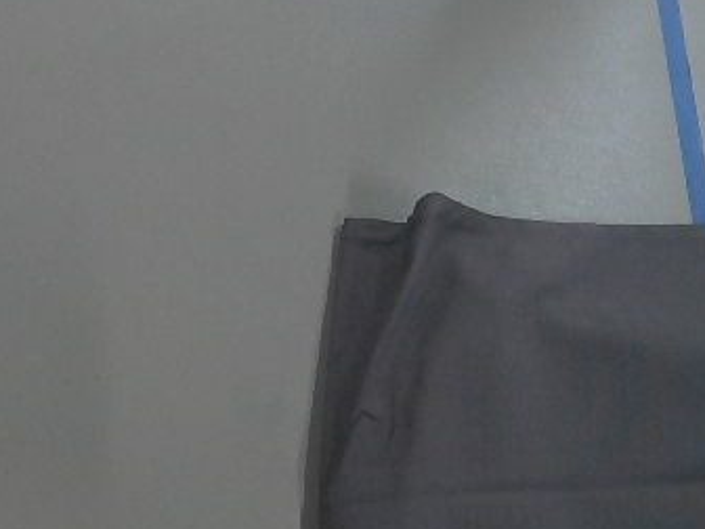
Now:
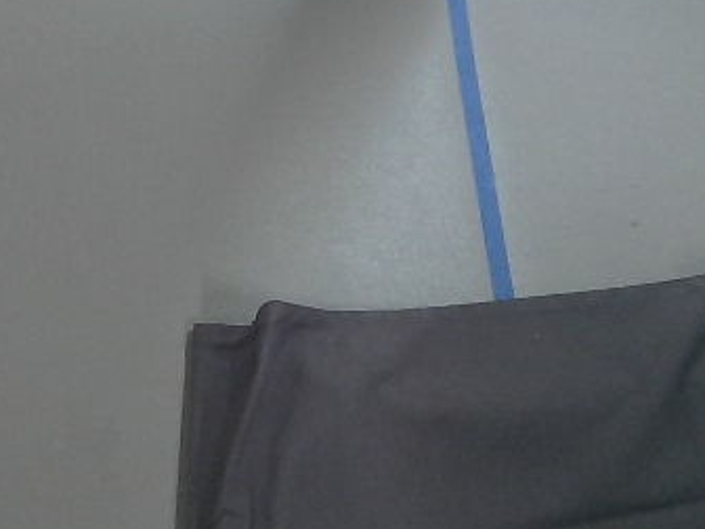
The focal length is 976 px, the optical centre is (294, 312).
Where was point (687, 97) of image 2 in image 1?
out of view
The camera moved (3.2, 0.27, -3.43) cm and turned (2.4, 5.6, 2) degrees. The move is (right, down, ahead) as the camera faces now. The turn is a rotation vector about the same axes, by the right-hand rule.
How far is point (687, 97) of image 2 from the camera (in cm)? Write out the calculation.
Match in image 1: out of view, so can't triangulate
Depth ≈ 50.4 cm
